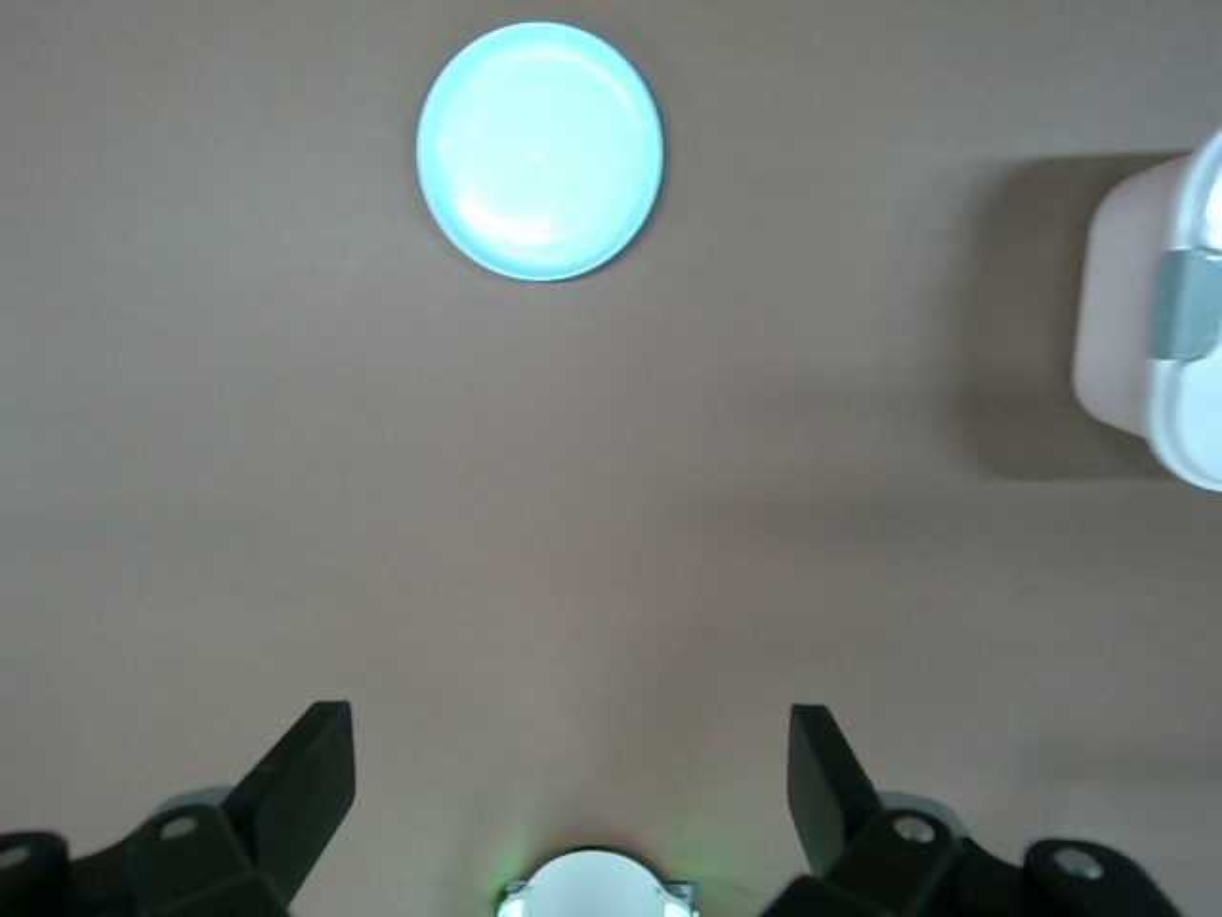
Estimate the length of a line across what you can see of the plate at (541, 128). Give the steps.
Real span ≈ 18.6 cm
Edges: (417, 151), (661, 151)
Span in pixels = 661 − 417 = 244 px
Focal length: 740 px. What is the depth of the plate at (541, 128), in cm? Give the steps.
Distance = focal length × real span ÷ span in pixels = 740 × 18.6 ÷ 244 = 56.4 cm
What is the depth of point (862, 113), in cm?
56.5
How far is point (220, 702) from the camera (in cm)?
69.1
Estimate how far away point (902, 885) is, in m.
0.093
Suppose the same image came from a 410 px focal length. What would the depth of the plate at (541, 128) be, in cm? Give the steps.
Distance = focal length × real span ÷ span in pixels = 410 × 18.6 ÷ 244 = 31.3 cm
